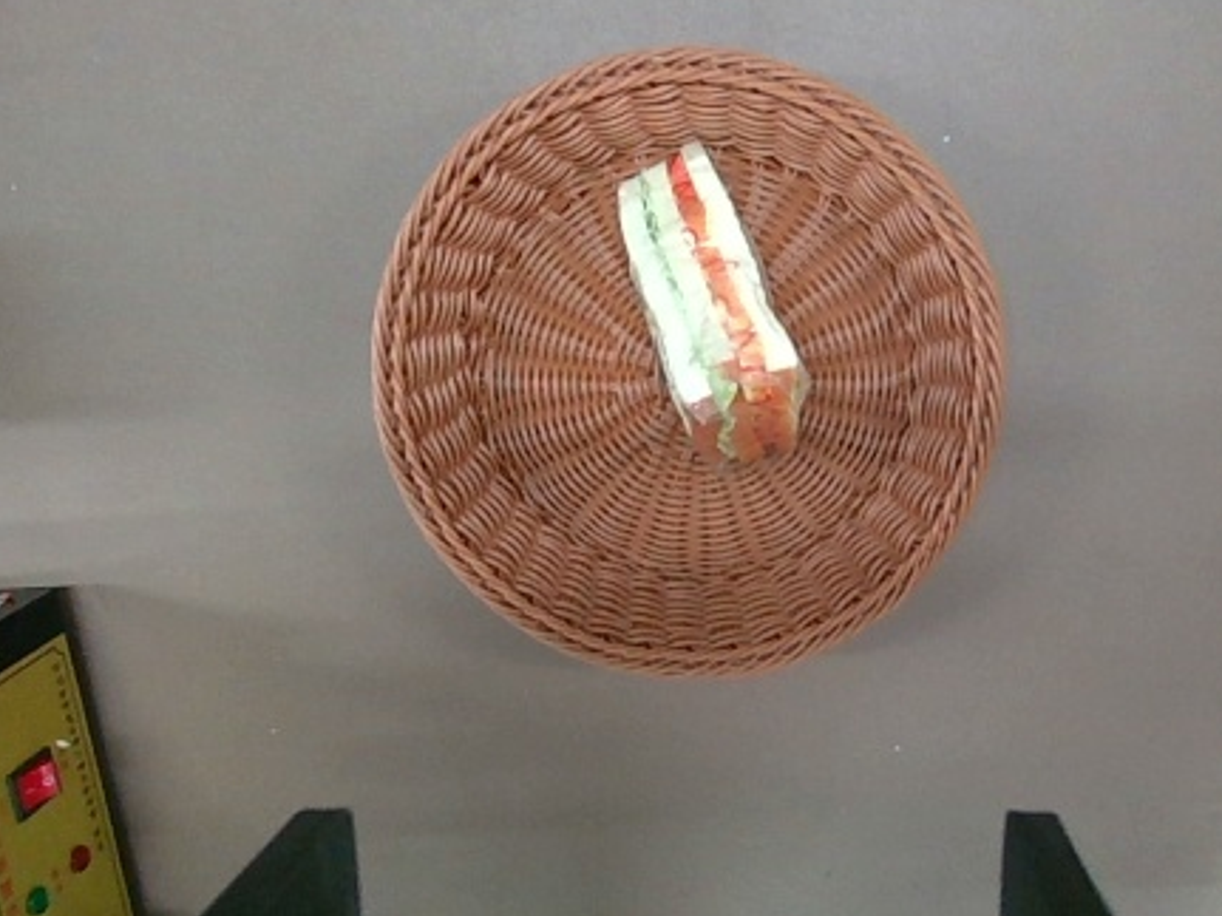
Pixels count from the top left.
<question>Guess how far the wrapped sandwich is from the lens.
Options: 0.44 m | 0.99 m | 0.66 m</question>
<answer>0.44 m</answer>
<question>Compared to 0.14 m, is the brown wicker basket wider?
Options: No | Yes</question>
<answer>Yes</answer>
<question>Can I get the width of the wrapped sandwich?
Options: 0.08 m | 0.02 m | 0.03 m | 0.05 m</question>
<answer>0.05 m</answer>
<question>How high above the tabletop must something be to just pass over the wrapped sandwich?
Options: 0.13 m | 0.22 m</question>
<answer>0.13 m</answer>
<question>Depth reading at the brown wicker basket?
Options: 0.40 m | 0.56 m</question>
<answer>0.56 m</answer>
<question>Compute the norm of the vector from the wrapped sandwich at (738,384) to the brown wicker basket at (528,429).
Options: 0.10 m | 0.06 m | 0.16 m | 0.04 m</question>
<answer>0.16 m</answer>
